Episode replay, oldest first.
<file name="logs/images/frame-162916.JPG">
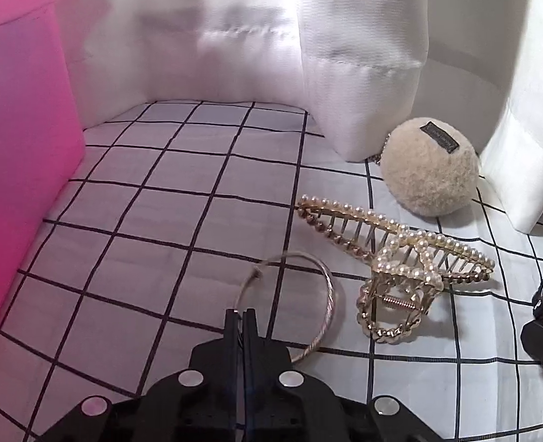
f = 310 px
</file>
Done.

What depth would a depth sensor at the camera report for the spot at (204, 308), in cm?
approximately 13.5 cm

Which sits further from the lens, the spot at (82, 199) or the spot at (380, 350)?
the spot at (82, 199)

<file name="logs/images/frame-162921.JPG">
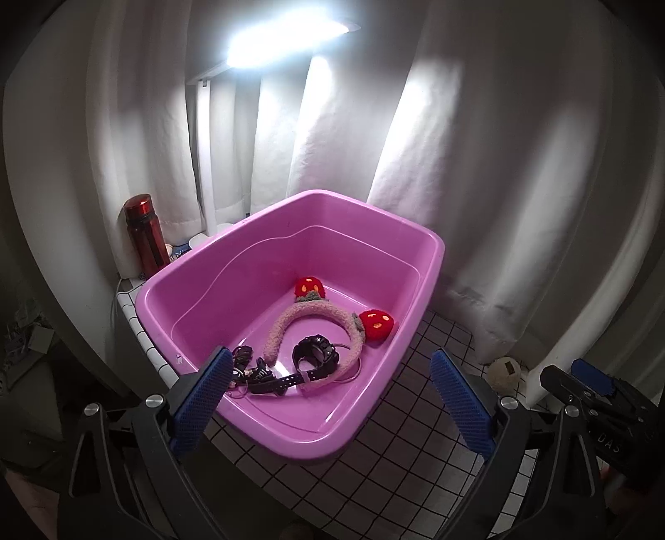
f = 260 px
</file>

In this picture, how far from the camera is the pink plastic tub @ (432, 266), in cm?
approximately 30.4 cm

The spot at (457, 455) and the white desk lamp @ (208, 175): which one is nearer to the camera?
the spot at (457, 455)

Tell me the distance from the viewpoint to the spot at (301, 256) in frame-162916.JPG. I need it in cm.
approximately 15.7 cm

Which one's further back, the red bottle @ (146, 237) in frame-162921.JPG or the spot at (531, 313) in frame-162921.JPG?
the red bottle @ (146, 237) in frame-162921.JPG

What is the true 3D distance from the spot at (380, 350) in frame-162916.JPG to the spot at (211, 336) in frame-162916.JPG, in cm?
approximately 7.7 cm

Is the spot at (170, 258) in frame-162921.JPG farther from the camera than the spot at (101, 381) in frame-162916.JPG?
yes

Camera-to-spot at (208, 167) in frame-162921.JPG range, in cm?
approximately 47.3 cm

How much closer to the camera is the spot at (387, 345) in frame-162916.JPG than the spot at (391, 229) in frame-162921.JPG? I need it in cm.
27.1 cm

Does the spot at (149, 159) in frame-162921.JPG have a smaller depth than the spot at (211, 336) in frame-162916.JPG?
no

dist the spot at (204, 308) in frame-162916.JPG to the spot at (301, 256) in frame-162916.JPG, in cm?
approximately 5.5 cm

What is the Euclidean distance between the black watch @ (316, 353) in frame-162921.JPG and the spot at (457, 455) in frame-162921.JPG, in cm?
approximately 27.9 cm

